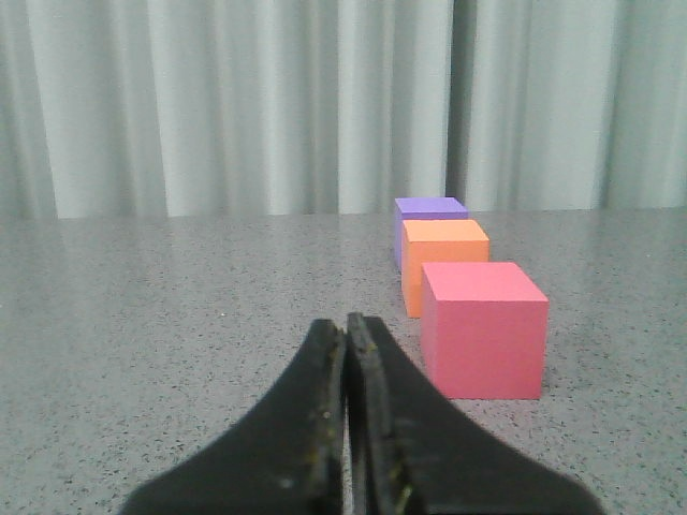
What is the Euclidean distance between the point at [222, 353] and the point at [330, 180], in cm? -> Between the point at [222, 353] and the point at [330, 180], the distance is 40.1 cm.
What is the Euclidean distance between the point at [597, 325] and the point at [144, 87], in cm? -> Between the point at [597, 325] and the point at [144, 87], the distance is 57.7 cm.
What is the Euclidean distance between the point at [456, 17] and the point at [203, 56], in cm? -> Between the point at [456, 17] and the point at [203, 56], the distance is 32.2 cm.
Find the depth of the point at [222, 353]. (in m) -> Along the camera's viewing axis, the point at [222, 353] is 0.349 m out.
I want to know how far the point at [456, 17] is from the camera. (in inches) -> From the viewpoint of this photo, the point at [456, 17] is 26.3 in away.
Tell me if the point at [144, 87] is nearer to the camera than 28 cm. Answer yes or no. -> no
